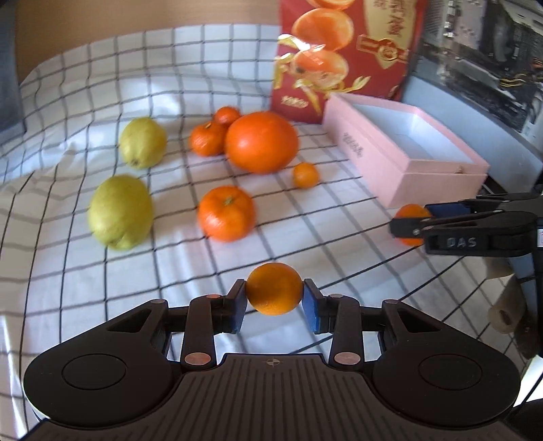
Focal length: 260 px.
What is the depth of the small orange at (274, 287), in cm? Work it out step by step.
Physical size ≈ 3.0 cm
Edge pixels: (274, 262), (274, 315)
Size in pixels = 315 - 262 = 53 px
Depth = focal length · physical size / size in pixels = 260 · 3.0 / 53 = 14.7 cm
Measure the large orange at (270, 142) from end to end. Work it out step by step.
Physical size ≈ 7.7 cm
Edge pixels: (225, 142), (298, 142)
Size in pixels = 298 - 225 = 73 px
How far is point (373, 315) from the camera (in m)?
0.09
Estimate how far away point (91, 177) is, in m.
0.26
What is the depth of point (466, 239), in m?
0.13
